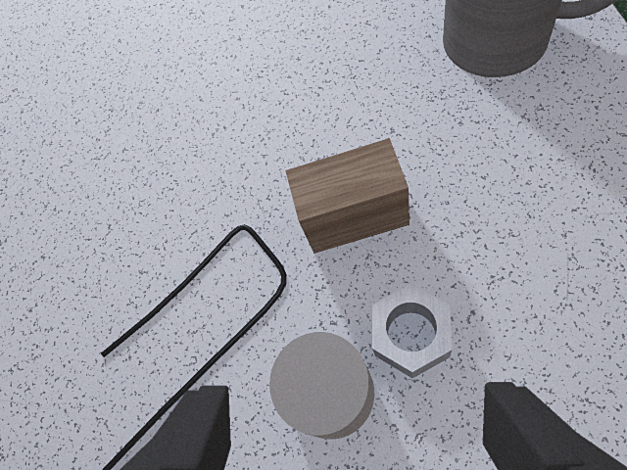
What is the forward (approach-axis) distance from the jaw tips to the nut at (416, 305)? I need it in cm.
Approximately 12.9 cm.
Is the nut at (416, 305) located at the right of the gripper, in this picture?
yes
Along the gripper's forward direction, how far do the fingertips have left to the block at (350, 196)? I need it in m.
Close to 0.136 m.
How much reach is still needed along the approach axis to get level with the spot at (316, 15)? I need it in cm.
27.3 cm from the fingertips.
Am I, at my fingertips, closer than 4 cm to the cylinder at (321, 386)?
no
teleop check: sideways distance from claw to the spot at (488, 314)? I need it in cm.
8.0 cm right or so.
